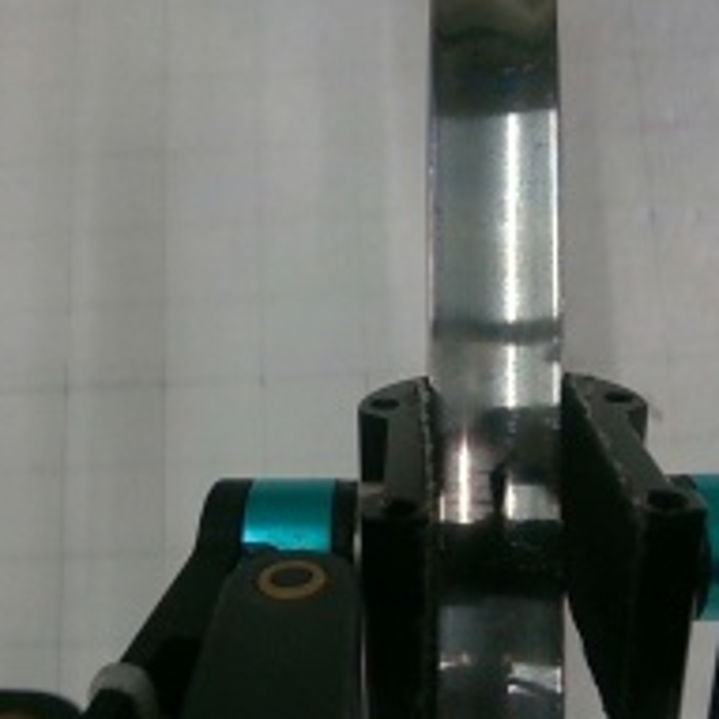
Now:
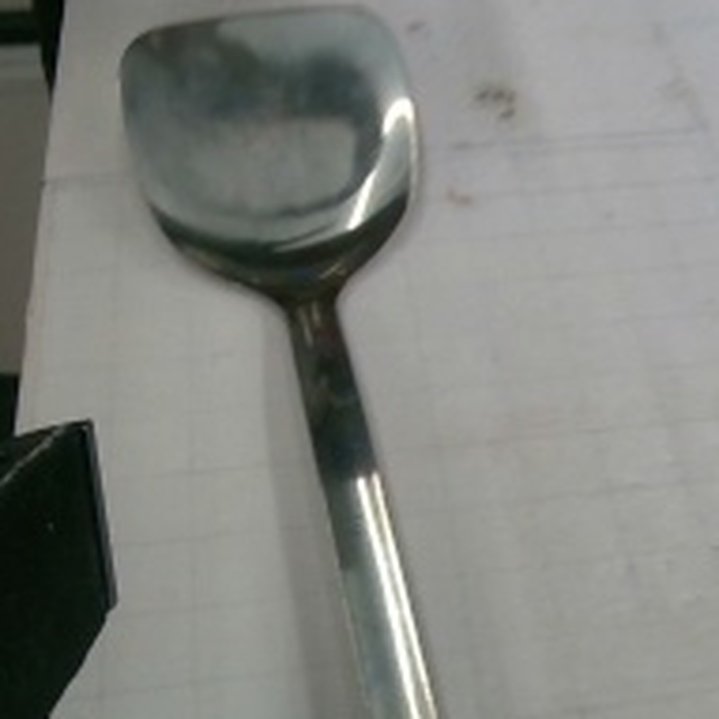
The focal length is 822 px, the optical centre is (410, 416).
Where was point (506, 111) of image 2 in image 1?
out of view
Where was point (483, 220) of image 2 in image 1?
out of view
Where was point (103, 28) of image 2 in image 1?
out of view
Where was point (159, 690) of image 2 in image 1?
[125, 309]
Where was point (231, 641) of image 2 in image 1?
[201, 265]
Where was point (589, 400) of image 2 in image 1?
[636, 17]
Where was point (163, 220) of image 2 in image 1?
out of view
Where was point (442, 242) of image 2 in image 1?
out of view
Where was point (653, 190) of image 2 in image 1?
out of view
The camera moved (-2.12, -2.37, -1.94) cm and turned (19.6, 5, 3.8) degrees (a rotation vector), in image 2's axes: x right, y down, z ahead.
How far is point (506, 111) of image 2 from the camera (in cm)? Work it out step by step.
Match in image 1: out of view, so can't triangulate
Depth by eye ≈ 31.6 cm
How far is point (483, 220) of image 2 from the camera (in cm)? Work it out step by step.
Match in image 1: out of view, so can't triangulate
Depth by eye ≈ 28.8 cm
